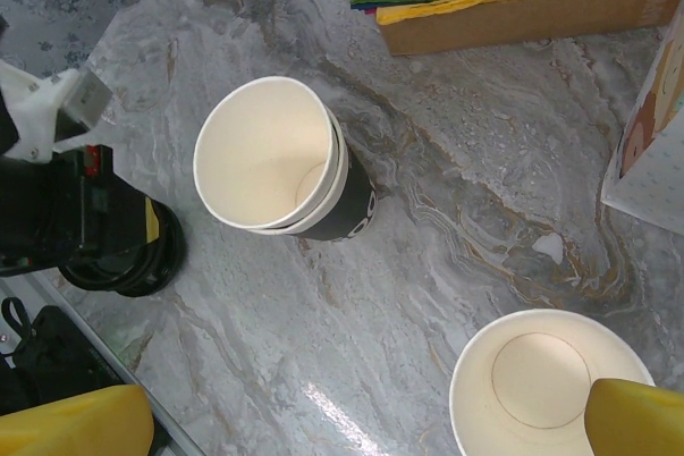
<question>Starting at the middle of the photo, does the path to the cardboard box at 533,15 head towards or away from the right border?</question>
<answer>towards</answer>
<question>To make the nested cups bump the takeout coffee cup by a sideways shove, should the shove go rightward or leftward, as the camera sees it?</question>
<answer>rightward</answer>
<question>Turn the photo upside down with a half-turn. Is the nested cups then to the right or left of the takeout coffee cup?</question>
<answer>right</answer>
<question>A curtain is lowered over the photo from its top edge. Which of the takeout coffee cup or the nested cups gets covered first?</question>
<answer>the nested cups</answer>
<question>Pulling a blind down over this picture from the top, which disappears first: the nested cups or the takeout coffee cup?</question>
<answer>the nested cups</answer>
